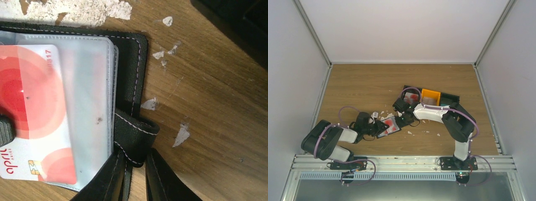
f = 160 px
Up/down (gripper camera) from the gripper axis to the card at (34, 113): up
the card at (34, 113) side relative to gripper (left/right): left
